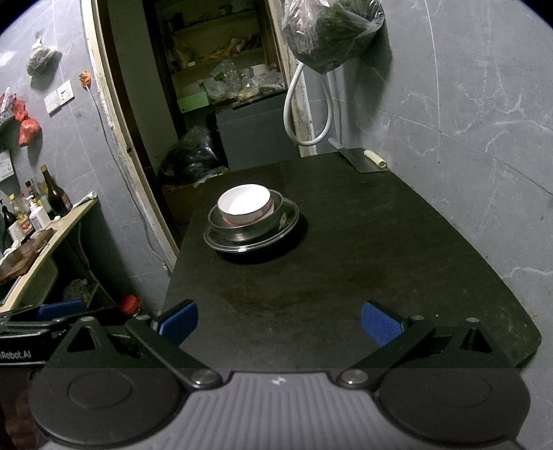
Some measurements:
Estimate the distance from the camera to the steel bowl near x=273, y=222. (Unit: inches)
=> 15.6 inches
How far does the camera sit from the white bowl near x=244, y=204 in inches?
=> 16.0 inches
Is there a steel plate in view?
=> yep
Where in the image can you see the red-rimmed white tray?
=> This photo doesn't show any red-rimmed white tray.
